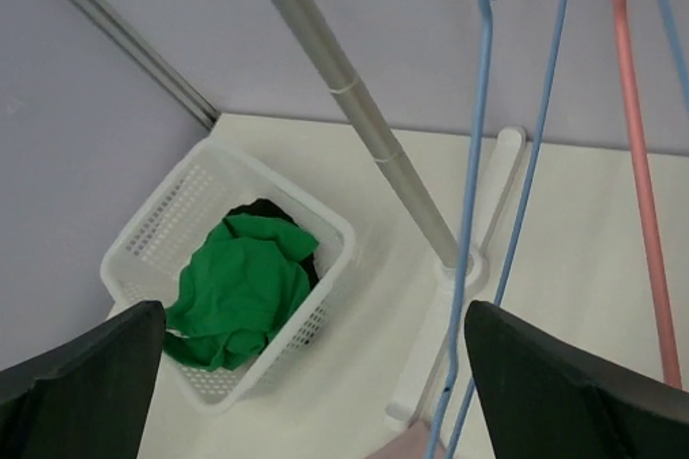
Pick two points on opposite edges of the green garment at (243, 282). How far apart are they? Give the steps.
True span ≈ 21.2 cm
Endpoints: (181, 363), (290, 223)
Span in pixels = √((290 - 181)² + (363 - 223)²) = 177 px
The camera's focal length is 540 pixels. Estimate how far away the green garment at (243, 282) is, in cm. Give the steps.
Distance = focal length · true span / span in pixels = 540 · 21.2 / 177 = 64.7 cm
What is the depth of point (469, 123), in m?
0.666
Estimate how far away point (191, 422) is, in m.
0.693
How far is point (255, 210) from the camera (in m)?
0.717
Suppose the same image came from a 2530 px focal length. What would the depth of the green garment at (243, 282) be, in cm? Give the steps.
Distance = focal length · true span / span in pixels = 2530 · 21.2 / 177 = 303.0 cm
